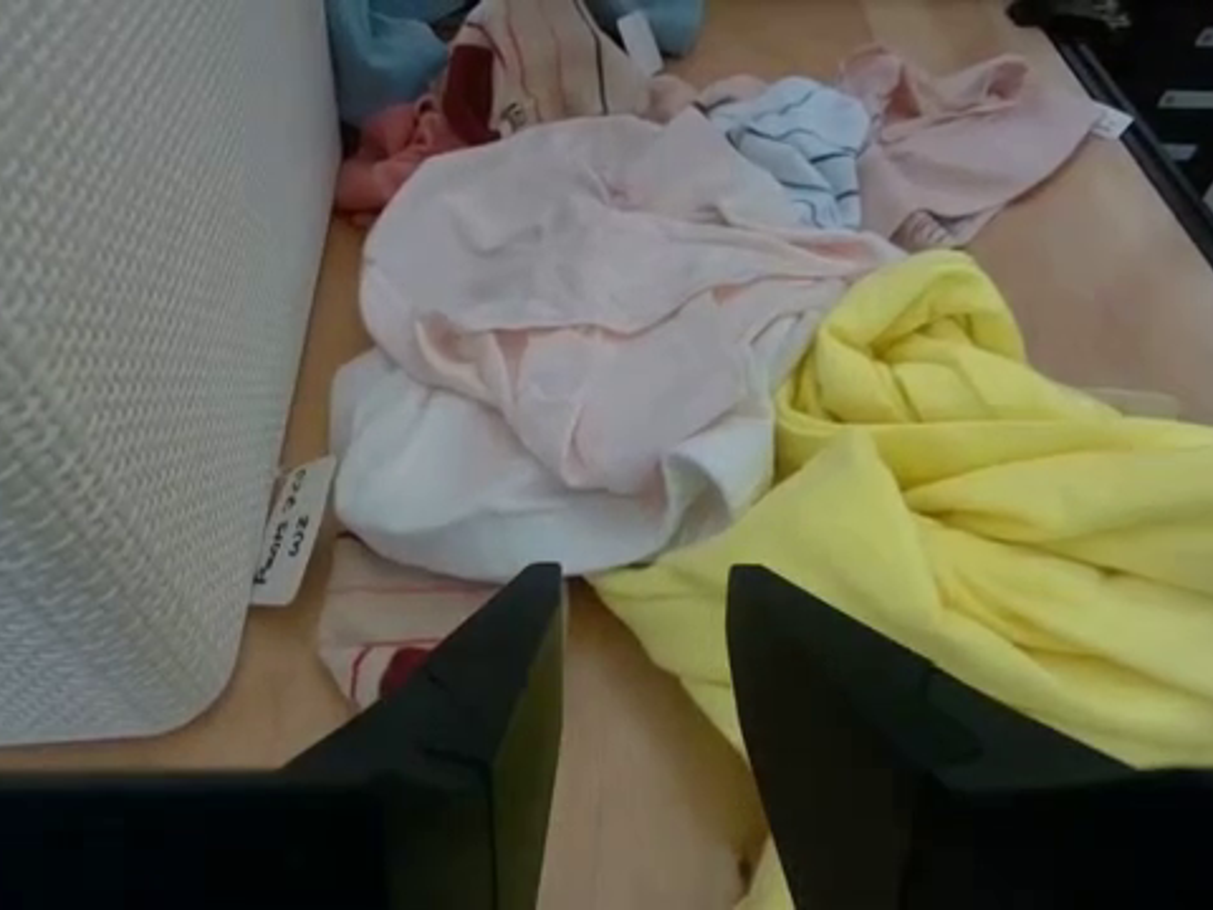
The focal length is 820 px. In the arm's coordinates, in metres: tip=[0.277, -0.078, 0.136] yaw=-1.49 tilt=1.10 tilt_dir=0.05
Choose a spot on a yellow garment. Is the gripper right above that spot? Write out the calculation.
Yellow garment: pixel (1075, 506)
Going straight down, the gripper lands at: (595, 869)
Offset right in the picture ≈ 0.106 m
Offset up in the picture ≈ 0.058 m
Picture right, in the arm's axes = (cos(yaw), sin(yaw)) = (cos(-1.49), sin(-1.49)) = (0.081, -0.997)
Picture up, in the arm's axes = (-sin(yaw), cos(yaw)) = (0.997, 0.081)
Move = offset right * picture right + offset up * picture up = 0.106 * (0.081, -0.997) + 0.058 * (0.997, 0.081) = (0.066, -0.101) m
Goal = tip + move = (0.277, -0.078) + (0.066, -0.101) = (0.343, -0.179) m
Distance to move = sqrt(0.066^2 + (-0.101)^2) = 0.121 m
Lined up (within 0.02 m)? 0.121 >= 0.02, so no
